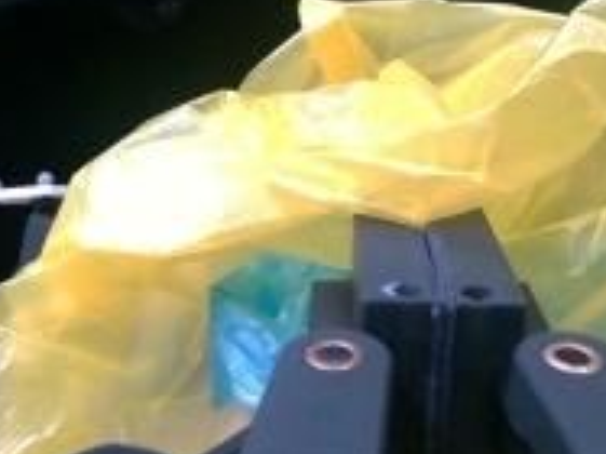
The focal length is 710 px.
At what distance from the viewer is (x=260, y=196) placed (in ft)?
0.40

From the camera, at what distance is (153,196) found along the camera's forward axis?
0.13 metres

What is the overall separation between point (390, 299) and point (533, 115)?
4.1cm

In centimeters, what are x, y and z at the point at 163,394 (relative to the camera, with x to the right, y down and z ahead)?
(-2.5, 3.0, 12.9)

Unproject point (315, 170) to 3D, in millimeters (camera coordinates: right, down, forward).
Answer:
(2, -9, 116)

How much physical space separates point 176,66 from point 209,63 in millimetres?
53

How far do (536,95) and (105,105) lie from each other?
103.9 cm

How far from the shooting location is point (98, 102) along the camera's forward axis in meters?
1.07

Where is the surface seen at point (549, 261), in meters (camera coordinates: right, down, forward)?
(0.043, 0.006, 0.122)

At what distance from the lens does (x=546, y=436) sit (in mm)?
69

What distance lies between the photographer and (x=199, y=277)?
0.418ft

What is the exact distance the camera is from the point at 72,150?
1.08 m

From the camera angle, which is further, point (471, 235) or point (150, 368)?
point (150, 368)

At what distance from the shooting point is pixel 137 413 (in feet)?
0.42

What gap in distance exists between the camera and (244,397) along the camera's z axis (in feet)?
0.40

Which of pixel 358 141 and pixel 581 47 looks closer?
pixel 581 47

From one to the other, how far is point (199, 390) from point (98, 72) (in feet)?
3.29

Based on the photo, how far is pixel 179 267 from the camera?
12.7 cm

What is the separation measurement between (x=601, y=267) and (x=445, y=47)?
0.199 ft

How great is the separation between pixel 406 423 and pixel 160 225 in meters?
0.06
